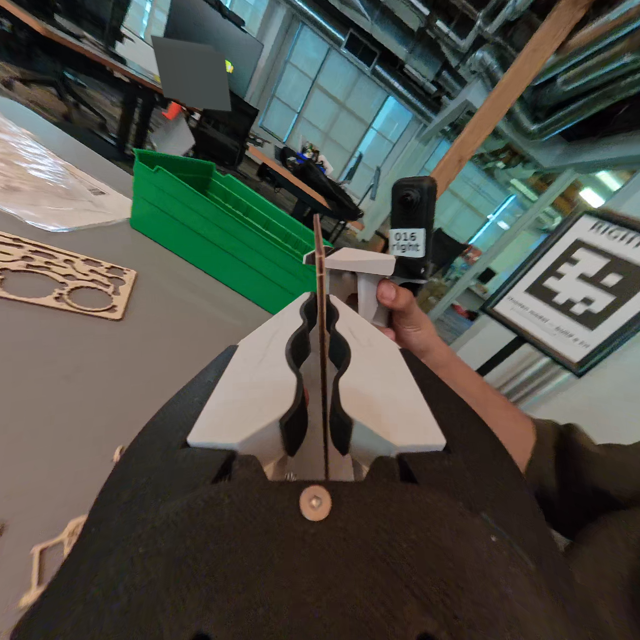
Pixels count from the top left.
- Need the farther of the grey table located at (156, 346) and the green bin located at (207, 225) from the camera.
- The green bin.
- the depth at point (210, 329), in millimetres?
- 318 mm.
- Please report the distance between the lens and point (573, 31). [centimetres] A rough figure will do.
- 203 cm.
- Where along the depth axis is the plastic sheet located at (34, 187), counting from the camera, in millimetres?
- 333 mm.
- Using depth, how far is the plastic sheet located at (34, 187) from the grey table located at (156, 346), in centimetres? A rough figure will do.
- 28 cm.
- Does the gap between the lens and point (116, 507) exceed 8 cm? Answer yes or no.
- No.
